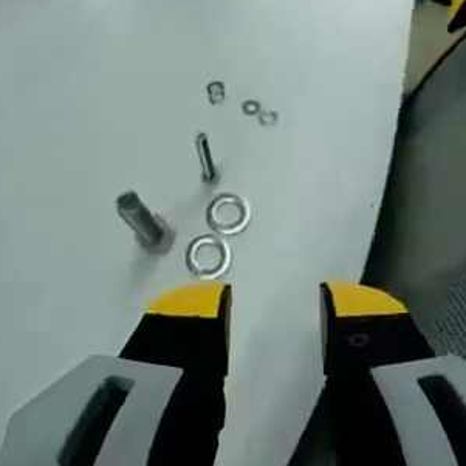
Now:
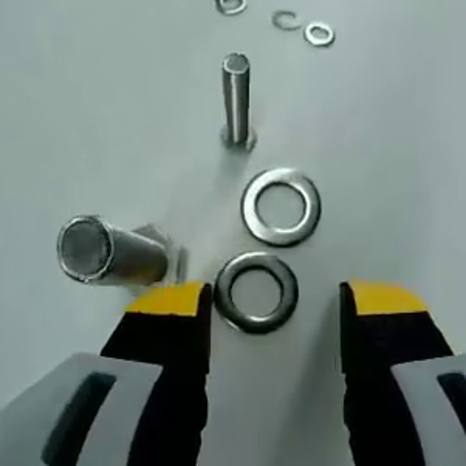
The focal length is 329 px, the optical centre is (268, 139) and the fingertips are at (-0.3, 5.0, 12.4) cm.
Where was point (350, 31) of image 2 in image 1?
[292, 114]
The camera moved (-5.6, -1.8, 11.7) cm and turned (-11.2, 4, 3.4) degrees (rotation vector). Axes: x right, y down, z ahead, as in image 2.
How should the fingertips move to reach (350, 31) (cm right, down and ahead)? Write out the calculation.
Match in image 1: (292, 114)
Lens distortion: too large to triangulate
Depth by eye ≈ 20.1 cm
Right of the camera ≈ 5.3 cm
Down from the camera ≈ -7.0 cm
Offset = (right, down, depth) - fingertips = (5.3, -7.0, 20.1) - (-0.3, 5.0, 12.4) = (5.6, -12.0, 7.7) cm
Between the fingers? no
